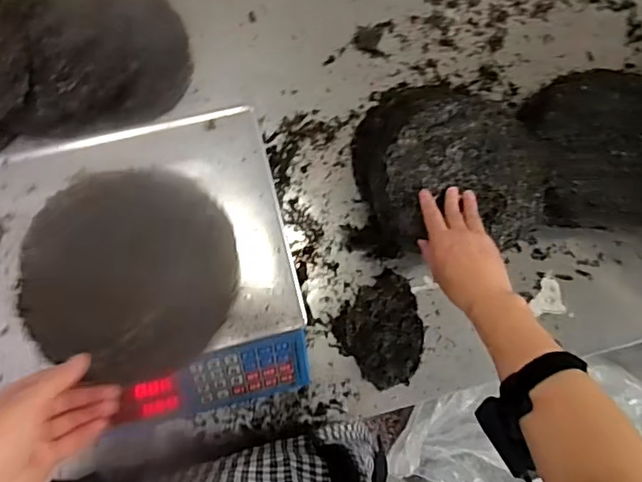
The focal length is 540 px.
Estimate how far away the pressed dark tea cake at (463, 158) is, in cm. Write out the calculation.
Endpoints: (353, 170), (545, 170)
Physical size ~ 24.7 cm
Apparent size = 545 - 353 = 192 px
Depth = focal length * physical size / apparent size = 540 * 24.7 / 192 = 69.5 cm
